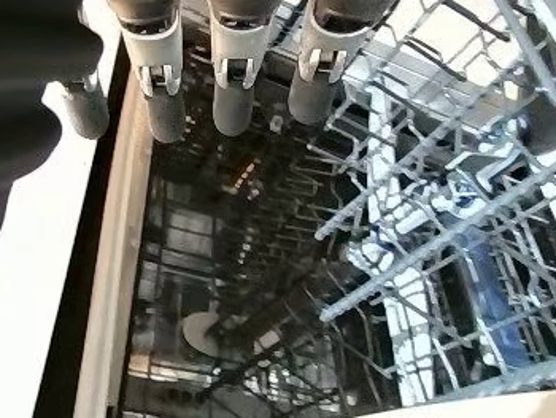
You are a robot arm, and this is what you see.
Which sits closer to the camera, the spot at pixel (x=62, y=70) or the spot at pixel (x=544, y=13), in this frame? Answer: the spot at pixel (x=62, y=70)
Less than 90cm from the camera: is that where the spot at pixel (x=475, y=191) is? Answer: yes
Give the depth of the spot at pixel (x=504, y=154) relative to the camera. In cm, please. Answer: 42.0cm
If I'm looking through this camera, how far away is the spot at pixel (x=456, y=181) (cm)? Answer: 45.2cm
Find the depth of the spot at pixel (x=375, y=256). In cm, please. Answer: 46.8cm
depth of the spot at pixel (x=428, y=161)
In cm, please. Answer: 48.3cm
